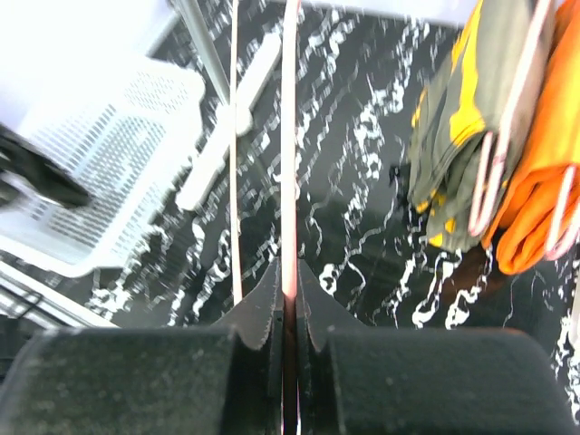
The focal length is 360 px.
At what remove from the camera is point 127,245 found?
1.724ft

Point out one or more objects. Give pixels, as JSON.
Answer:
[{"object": "bare hanger", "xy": [290, 136]}]

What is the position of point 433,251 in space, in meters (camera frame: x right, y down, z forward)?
(0.191, 0.041, 0.483)

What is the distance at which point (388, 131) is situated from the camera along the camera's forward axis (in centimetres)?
57.1

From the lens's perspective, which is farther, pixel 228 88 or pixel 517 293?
pixel 228 88

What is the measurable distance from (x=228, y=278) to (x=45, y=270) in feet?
1.05

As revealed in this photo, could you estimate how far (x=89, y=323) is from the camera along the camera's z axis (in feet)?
1.73

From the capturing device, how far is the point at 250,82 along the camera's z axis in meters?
0.64

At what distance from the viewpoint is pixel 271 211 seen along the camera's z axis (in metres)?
0.55

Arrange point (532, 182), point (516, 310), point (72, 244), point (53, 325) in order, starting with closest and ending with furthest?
point (532, 182) < point (516, 310) < point (53, 325) < point (72, 244)

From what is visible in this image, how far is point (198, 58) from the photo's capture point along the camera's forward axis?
71.5 cm

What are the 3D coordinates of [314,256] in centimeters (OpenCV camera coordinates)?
(2.9, 5.1, 50.8)

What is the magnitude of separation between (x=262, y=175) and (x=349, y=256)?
0.20 meters

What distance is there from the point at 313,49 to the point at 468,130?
479 mm

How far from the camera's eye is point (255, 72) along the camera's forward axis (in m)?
0.64

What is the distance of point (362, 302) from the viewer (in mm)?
472

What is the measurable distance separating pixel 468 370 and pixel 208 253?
529mm
